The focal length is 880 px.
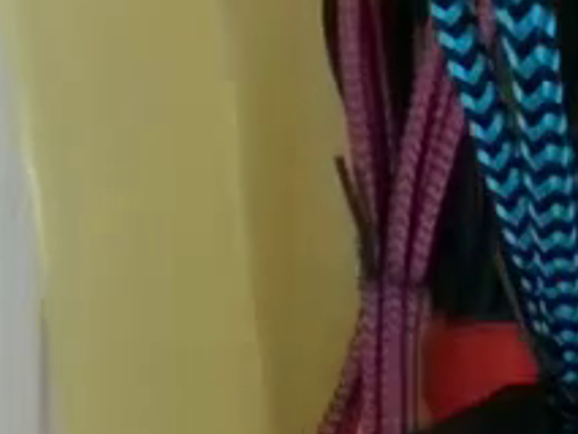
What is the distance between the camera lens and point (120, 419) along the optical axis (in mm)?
179

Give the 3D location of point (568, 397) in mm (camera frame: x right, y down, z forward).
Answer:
(27, 18, 82)

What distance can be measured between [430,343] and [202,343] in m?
0.050

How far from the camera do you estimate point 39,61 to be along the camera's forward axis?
17.8cm

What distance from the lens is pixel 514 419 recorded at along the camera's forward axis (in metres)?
0.080

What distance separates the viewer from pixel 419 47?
0.148 meters

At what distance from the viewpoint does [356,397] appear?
15.0 cm

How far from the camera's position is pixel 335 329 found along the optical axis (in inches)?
6.68

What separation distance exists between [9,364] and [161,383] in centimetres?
2.9

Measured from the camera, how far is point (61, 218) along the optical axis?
0.179 metres

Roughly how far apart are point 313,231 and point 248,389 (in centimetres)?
3.3

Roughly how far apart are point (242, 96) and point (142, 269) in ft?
0.125

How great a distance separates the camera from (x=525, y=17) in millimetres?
74

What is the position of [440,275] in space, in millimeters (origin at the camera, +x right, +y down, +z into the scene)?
(25, 10, 144)

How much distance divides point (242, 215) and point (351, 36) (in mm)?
42

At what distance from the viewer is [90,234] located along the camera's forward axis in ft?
0.584

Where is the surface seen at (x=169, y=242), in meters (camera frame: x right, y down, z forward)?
(-0.021, 0.005, 0.175)

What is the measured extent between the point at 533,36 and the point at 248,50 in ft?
0.334
